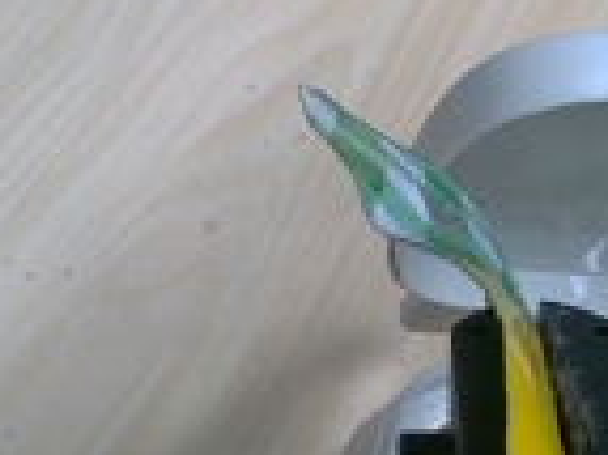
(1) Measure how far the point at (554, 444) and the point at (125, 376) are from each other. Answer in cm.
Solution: 20.8
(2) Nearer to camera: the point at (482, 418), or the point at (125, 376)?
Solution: point at (482, 418)
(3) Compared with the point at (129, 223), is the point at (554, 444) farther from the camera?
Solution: No
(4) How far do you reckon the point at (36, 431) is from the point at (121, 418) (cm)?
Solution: 2.3
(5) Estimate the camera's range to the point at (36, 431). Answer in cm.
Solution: 26.8
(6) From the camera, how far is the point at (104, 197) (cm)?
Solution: 29.9
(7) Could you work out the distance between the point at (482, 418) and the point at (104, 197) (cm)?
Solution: 22.7
